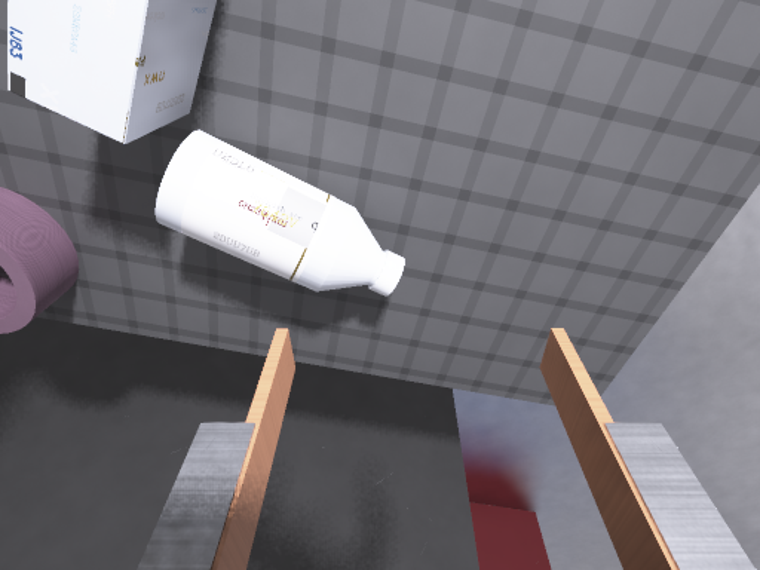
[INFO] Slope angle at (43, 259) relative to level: 90 deg
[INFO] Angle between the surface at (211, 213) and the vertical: 82 deg
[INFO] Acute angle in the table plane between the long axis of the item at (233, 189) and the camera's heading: 65 deg
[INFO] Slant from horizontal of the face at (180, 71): 90 deg
